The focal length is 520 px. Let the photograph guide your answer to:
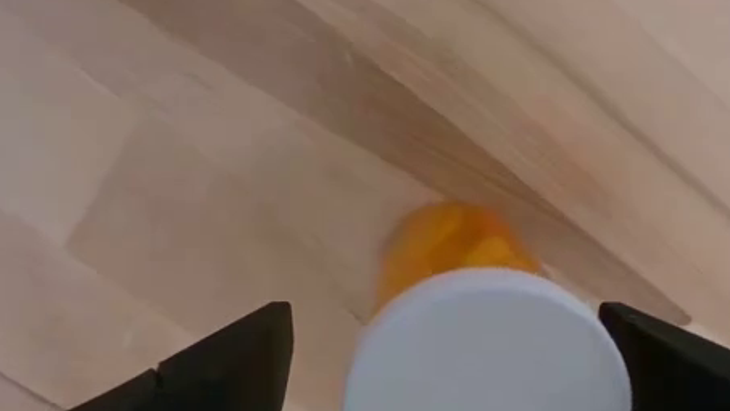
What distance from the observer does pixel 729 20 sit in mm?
122

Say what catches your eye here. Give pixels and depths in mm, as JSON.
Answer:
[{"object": "upright orange medicine bottle", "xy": [479, 366], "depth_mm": 76}]

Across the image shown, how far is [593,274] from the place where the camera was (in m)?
0.139

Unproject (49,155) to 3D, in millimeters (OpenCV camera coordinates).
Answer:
(-83, -13, 145)

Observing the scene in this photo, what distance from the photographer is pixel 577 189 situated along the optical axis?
0.439 ft

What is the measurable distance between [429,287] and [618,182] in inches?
3.21

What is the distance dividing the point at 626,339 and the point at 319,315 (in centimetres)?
8.4

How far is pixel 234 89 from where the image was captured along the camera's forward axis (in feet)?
0.447

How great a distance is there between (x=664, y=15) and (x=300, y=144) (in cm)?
9.5

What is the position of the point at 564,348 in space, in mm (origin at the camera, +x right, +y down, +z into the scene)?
(30, 21, 75)

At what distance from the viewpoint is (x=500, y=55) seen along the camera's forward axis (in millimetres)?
128

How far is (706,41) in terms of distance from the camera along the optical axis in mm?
123

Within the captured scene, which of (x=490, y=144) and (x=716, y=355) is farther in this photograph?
(x=490, y=144)

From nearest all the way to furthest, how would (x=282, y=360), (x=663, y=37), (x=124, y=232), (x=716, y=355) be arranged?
(x=716, y=355) → (x=282, y=360) → (x=663, y=37) → (x=124, y=232)

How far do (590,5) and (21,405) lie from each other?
0.646 feet

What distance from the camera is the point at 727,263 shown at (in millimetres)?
135

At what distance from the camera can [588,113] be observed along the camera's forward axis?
129mm
